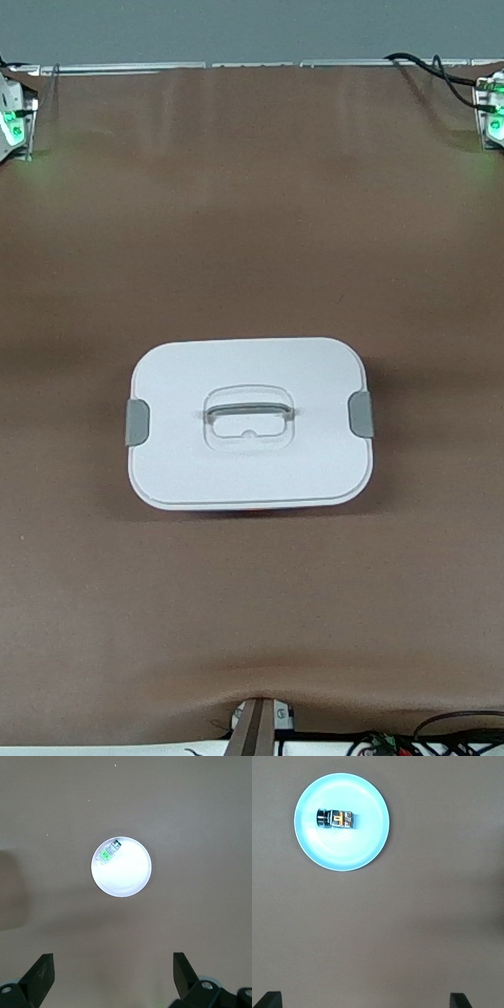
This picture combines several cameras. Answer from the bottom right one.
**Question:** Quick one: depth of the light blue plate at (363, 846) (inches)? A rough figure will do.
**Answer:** It's 23 in away.

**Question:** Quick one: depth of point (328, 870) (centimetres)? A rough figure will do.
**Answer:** About 59 cm from the camera.

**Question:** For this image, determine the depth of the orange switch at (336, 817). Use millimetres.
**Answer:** Somewhere near 543 mm.

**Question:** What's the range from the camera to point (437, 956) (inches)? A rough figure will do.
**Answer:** Roughly 24 in from the viewpoint.

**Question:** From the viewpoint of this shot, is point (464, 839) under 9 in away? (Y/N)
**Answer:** N

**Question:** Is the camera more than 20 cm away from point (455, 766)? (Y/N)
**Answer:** Y

